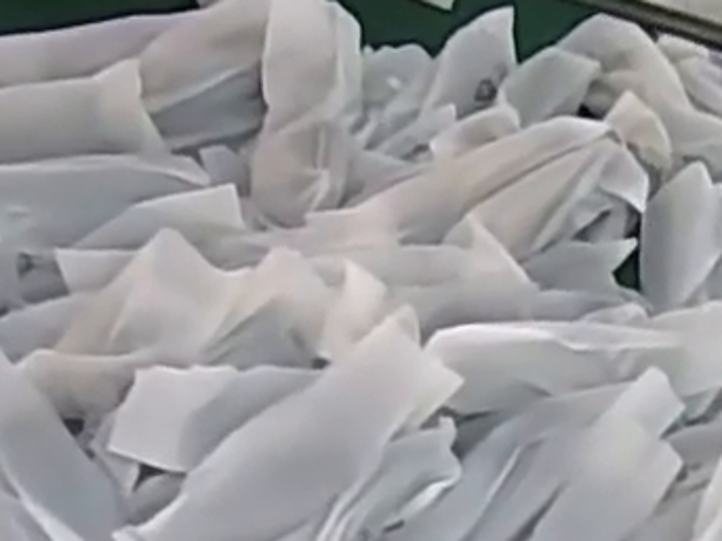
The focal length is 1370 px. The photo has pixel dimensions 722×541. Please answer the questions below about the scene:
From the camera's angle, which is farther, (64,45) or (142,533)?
(64,45)

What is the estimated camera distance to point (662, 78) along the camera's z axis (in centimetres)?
68.4

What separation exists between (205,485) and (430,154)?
0.197 meters

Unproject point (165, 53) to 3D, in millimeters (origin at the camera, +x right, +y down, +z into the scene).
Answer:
(-97, -107, 683)

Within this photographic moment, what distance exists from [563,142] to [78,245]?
0.224m

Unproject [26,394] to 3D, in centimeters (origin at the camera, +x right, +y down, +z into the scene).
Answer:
(-13.7, 5.1, 56.9)

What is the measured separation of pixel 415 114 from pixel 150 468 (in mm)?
227

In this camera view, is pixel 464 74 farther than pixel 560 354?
Yes

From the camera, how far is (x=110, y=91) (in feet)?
2.092

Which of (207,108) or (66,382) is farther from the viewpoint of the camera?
(207,108)

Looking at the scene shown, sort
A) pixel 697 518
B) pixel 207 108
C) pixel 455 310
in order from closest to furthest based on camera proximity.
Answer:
pixel 697 518 < pixel 455 310 < pixel 207 108

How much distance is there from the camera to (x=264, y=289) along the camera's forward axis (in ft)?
1.719

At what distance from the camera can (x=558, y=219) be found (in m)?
0.608

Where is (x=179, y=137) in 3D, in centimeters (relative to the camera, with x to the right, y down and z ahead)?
(-8.7, -6.4, 66.7)

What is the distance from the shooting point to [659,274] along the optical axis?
0.630 meters

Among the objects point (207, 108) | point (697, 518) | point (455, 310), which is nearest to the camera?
point (697, 518)

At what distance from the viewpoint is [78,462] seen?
0.563 meters

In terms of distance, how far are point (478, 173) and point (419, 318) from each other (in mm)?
89

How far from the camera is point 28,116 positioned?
0.647 meters

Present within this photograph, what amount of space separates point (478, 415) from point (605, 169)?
0.475ft

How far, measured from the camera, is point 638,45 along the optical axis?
0.703 metres

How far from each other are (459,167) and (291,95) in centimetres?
10.5

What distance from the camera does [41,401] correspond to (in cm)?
57.0
